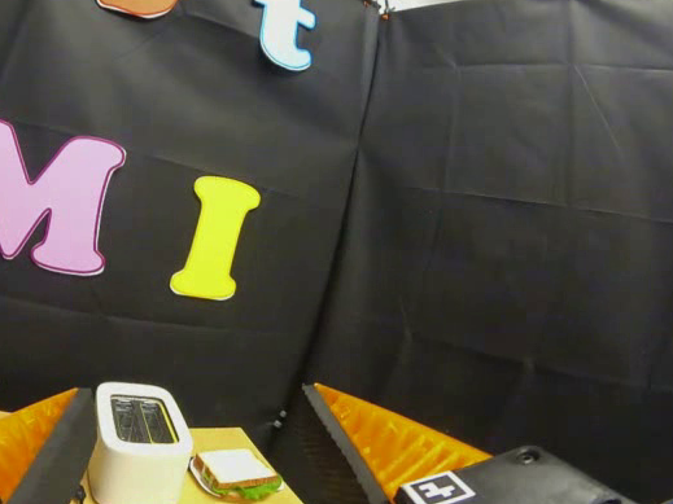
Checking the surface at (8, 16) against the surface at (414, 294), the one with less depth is the surface at (8, 16).
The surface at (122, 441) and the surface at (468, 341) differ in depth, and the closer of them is the surface at (122, 441).
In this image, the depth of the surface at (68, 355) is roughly 0.72 m.
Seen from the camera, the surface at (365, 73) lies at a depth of 1.22 m.
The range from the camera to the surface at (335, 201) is 1.14 m.
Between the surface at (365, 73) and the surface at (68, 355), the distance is 1.22 m.
